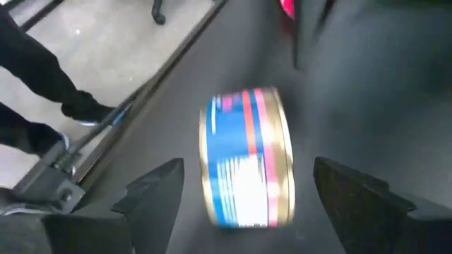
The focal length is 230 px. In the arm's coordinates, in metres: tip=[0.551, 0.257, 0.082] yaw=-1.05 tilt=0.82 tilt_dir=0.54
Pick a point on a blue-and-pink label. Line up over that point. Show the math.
Blue-and-pink label: pixel (247, 170)
Spot straight below the gripper: (251, 167)
Gap right in the image ≈ -0.001 m
Gap up in the image ≈ -0.002 m
Image right, in the arm's axes = (cos(yaw), sin(yaw)) = (cos(-1.05), sin(-1.05)) = (0.498, -0.867)
Image up, in the arm's axes = (-sin(yaw), cos(yaw)) = (0.867, 0.498)
Move = gap right · image right + gap up · image up = -0.001 · (0.498, -0.867) + (-0.002) · (0.867, 0.498) = (-0.002, 0.000) m
Target = tip + move = (0.551, 0.257) + (-0.002, 0.000) = (0.549, 0.257) m
Length of the move = √((-0.002)² + 0.000²) = 0.002 m
Lined up to begin with (within 0.02 m)? 0.002 < 0.02, so yes
